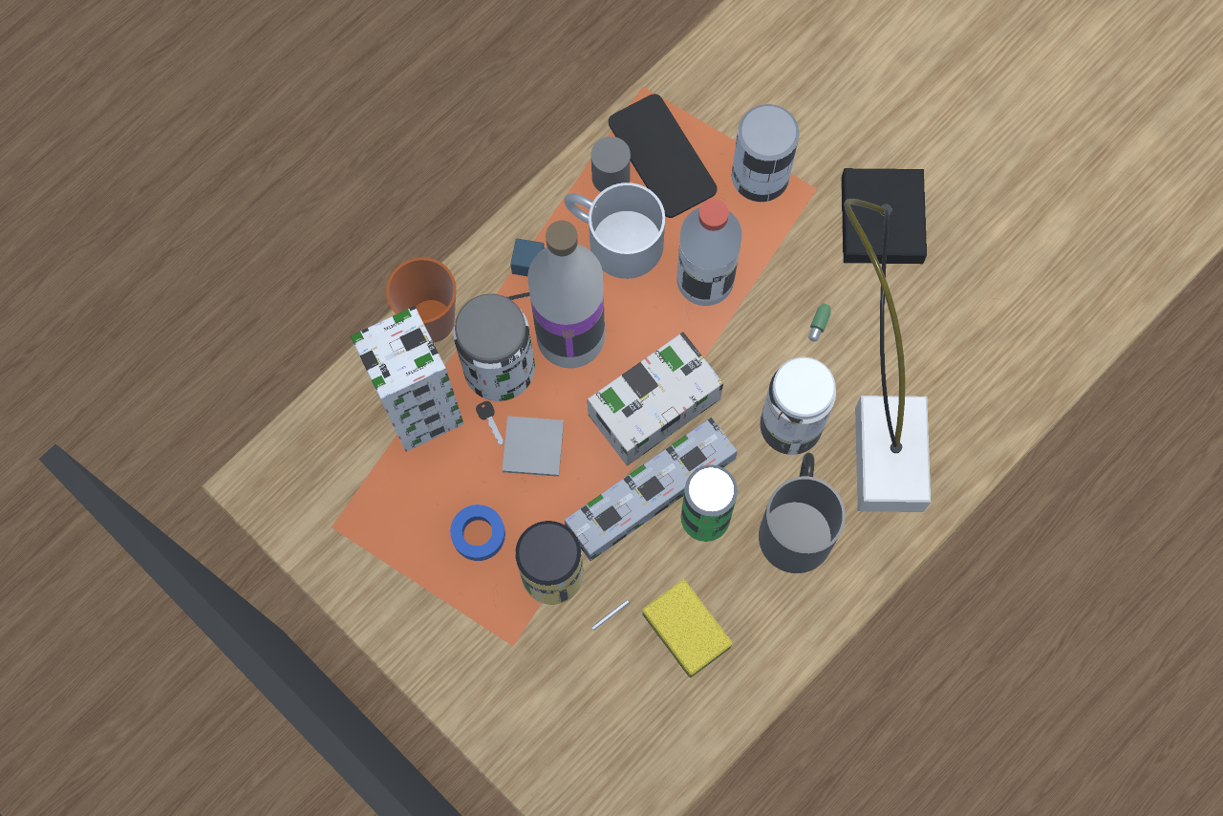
- lens-to-spot at (222, 3) distance: 2.92 m
- depth reading for the sponge at (687, 628): 1.83 m
- deeper object, the cup at (424, 293) vs the spot at (965, 763): The spot at (965, 763)
- nearest to cam (the spot at (164, 235)|the bottle at (567, 299)): The bottle at (567, 299)
- farthest of the spot at (566, 136) and the jar at (798, 405): The spot at (566, 136)
- measured depth of the spot at (676, 181): 1.99 m
- the spot at (457, 233) camera distance: 2.80 m
- the spot at (723, 793) distance from lens: 2.56 m
